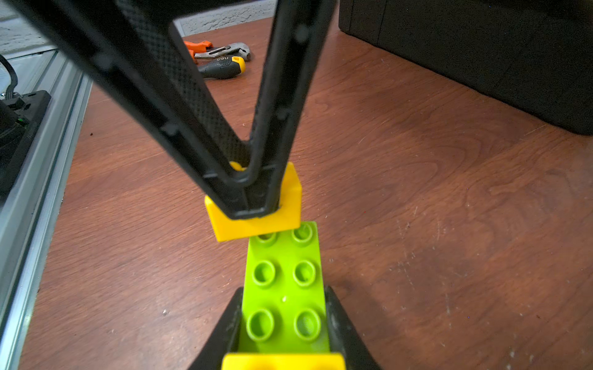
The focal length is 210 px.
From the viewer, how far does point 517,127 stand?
0.218 metres

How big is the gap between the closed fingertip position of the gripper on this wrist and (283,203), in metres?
0.048

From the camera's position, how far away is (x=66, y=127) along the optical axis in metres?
0.290

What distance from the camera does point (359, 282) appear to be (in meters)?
0.137

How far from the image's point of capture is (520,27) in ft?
0.640

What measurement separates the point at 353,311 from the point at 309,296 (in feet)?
0.217

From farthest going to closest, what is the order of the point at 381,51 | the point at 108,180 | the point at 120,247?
the point at 381,51
the point at 108,180
the point at 120,247

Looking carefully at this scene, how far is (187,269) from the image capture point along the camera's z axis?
5.97 inches

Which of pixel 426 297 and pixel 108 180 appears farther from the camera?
pixel 108 180

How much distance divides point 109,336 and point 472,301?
8.86 inches

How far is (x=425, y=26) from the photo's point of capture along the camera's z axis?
263 mm

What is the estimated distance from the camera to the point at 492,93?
241 millimetres

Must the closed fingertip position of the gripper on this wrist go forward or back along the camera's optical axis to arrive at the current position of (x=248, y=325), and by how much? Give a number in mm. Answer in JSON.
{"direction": "back", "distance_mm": 22}

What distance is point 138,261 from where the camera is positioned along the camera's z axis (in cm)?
15.8

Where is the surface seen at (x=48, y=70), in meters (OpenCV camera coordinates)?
(-0.450, -0.195, 0.392)

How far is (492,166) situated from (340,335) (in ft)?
0.716

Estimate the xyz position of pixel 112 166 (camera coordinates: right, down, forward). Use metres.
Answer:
(-0.187, -0.015, 0.225)

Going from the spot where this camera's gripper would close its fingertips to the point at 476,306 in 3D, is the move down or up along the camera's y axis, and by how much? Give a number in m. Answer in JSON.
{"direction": "down", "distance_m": 0.020}

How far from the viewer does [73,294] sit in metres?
0.147

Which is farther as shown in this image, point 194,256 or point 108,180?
point 108,180

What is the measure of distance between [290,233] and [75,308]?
6.49 inches

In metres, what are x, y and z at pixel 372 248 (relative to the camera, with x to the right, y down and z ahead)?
(0.062, 0.045, 0.150)

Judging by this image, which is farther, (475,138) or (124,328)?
(475,138)

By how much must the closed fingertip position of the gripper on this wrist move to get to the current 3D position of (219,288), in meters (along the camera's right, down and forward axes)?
(-0.046, 0.017, 0.047)

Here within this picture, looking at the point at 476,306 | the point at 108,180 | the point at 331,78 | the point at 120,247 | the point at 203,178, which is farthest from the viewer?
the point at 331,78

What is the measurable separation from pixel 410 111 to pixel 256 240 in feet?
0.807

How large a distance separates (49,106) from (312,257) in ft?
1.502
